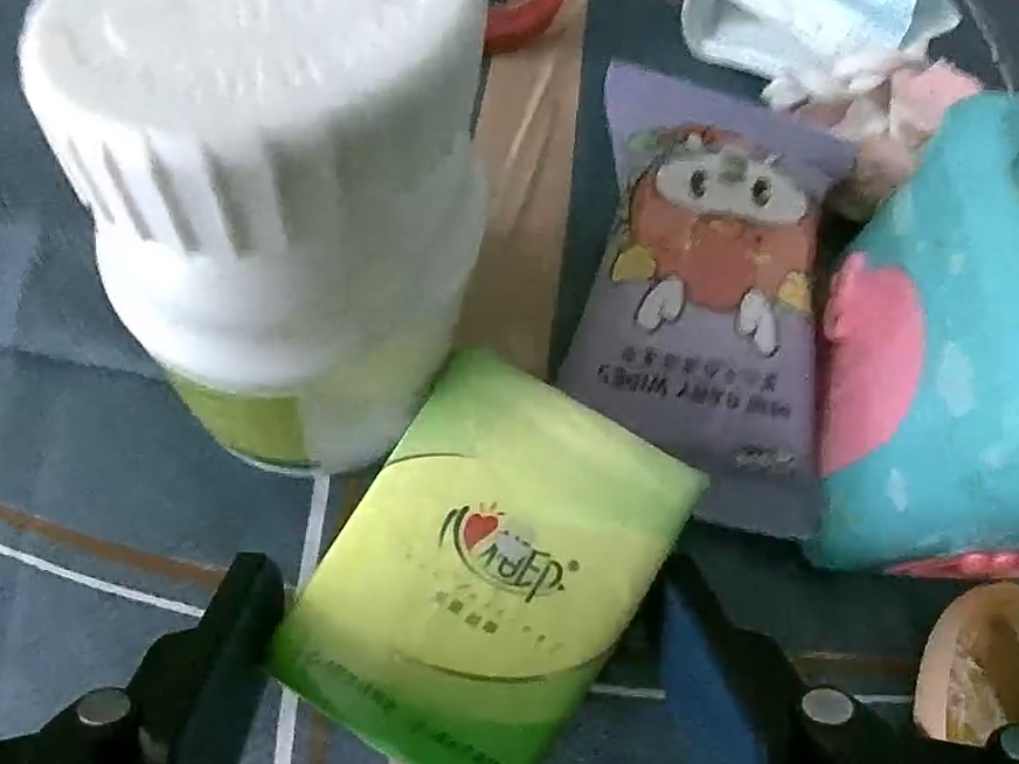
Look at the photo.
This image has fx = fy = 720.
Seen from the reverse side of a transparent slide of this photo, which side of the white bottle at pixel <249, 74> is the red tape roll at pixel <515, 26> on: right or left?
left
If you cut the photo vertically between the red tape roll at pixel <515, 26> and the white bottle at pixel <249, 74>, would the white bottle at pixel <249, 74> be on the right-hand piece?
no
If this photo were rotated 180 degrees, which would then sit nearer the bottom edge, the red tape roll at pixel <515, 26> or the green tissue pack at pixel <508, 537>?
the red tape roll
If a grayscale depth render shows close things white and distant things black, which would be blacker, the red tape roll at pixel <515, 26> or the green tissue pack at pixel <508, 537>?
the red tape roll
